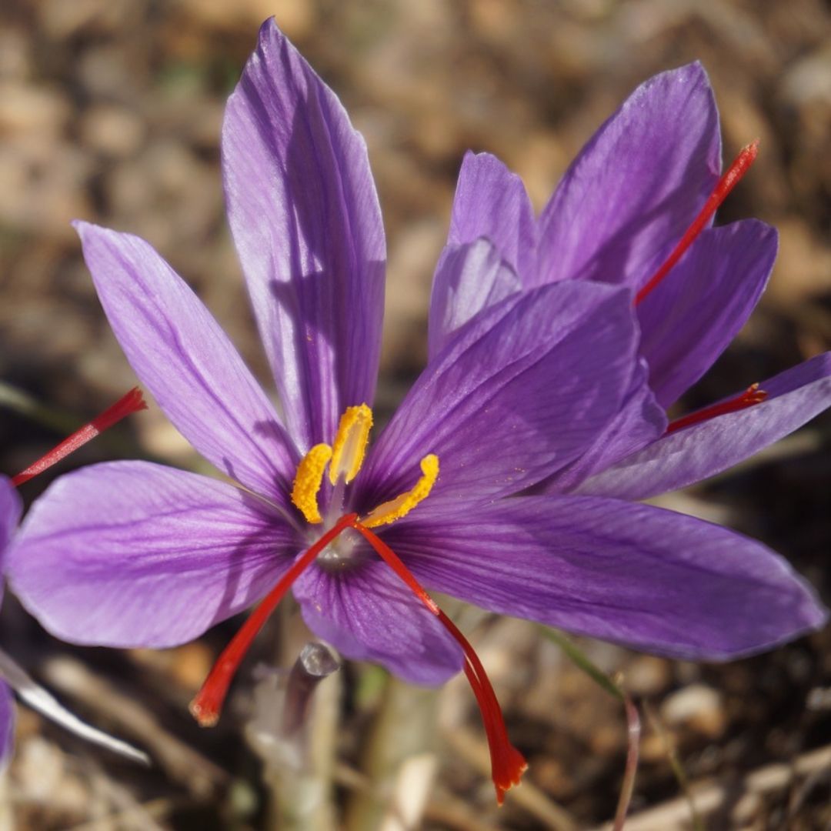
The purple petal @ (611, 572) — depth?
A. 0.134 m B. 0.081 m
A
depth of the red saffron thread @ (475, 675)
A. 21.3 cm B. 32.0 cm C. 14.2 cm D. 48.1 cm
C
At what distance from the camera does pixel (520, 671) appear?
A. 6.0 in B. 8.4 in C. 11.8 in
B
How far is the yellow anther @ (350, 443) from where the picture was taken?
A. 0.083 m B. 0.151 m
B
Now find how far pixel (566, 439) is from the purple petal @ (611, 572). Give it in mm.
12 mm
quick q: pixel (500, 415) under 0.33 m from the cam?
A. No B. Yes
B
